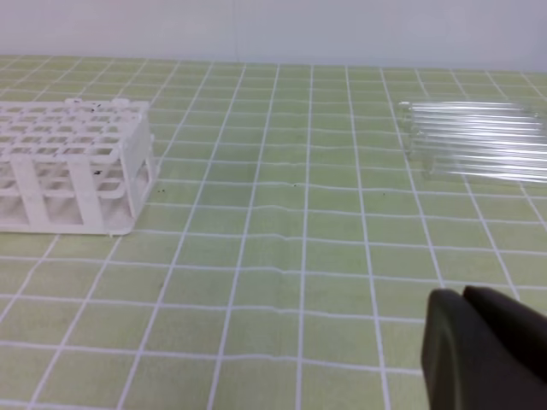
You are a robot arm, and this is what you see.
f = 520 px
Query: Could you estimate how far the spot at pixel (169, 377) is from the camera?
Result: That's 0.29 meters.
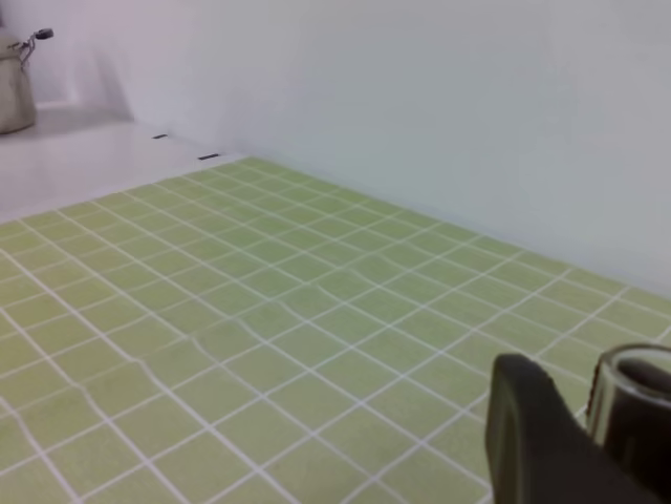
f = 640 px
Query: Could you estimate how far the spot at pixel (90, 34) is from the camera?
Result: That's 1.13 meters.
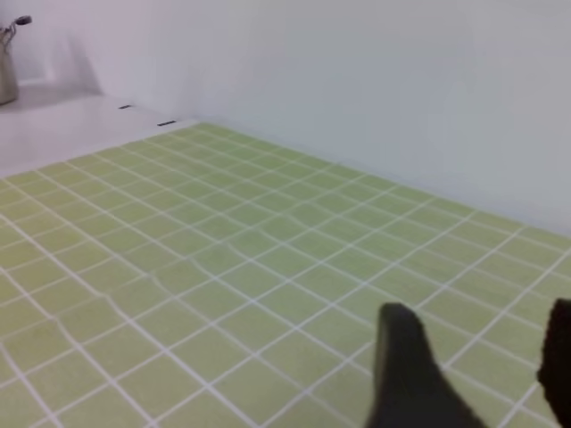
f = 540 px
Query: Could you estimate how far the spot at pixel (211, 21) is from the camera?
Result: That's 0.77 meters.
